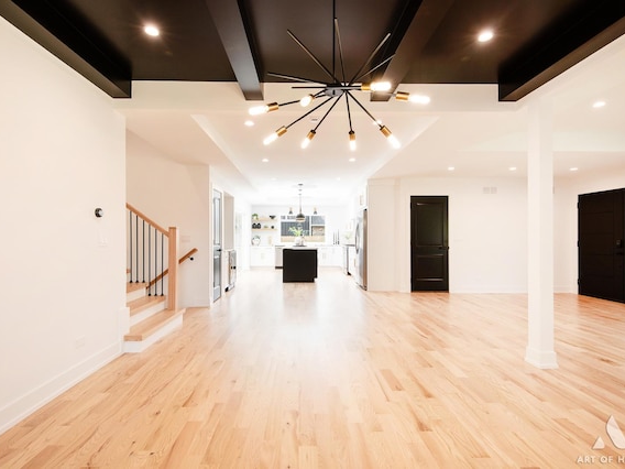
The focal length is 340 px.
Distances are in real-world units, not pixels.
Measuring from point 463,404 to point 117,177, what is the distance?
386 centimetres

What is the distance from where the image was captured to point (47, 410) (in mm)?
2466

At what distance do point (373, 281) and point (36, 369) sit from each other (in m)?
6.60

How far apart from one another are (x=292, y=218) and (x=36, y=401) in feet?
41.1

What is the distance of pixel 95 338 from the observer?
3254 millimetres

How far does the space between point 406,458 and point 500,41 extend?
322 centimetres

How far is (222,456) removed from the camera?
6.36 ft

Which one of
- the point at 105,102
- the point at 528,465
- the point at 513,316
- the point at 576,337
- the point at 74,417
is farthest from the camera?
the point at 513,316

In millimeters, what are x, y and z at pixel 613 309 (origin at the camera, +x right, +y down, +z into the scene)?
(5254, 1316, 6123)

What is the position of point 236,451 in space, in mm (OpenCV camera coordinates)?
(-445, 1260, 1981)

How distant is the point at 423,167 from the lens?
683cm

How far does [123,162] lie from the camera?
148 inches

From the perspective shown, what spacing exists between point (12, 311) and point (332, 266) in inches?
481

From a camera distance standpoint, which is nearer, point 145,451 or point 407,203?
point 145,451

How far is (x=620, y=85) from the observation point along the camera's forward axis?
142 inches

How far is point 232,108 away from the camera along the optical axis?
3.60 metres

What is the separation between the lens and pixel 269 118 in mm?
4184

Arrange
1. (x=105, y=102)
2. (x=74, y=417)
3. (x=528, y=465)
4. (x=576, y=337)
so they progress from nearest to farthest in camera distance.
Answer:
(x=528, y=465)
(x=74, y=417)
(x=105, y=102)
(x=576, y=337)

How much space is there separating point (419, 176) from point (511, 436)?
20.9 feet

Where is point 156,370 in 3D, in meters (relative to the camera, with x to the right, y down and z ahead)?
(-1.47, 1.29, 3.22)

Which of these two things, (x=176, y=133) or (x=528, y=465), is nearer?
(x=528, y=465)

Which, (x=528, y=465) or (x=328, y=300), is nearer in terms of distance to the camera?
(x=528, y=465)

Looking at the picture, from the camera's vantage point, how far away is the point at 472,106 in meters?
3.72
